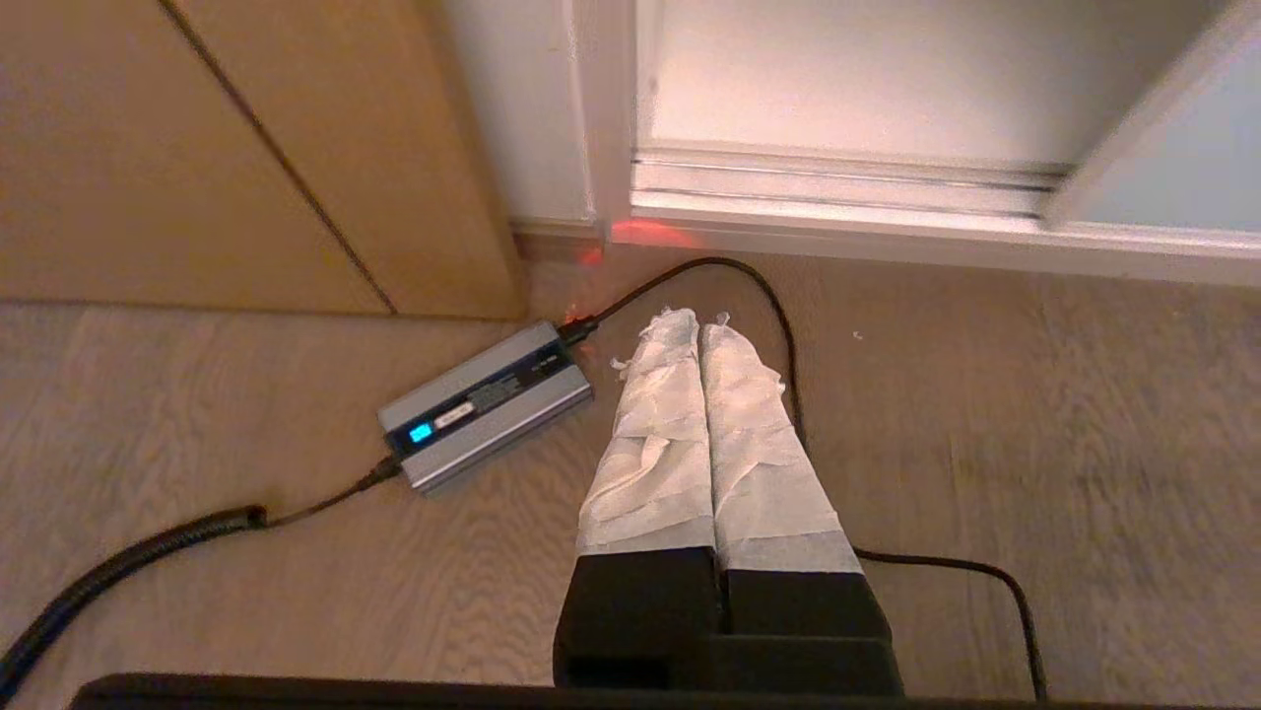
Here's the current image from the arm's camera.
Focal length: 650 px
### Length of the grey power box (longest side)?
21.3 cm

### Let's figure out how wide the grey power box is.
10.5 cm

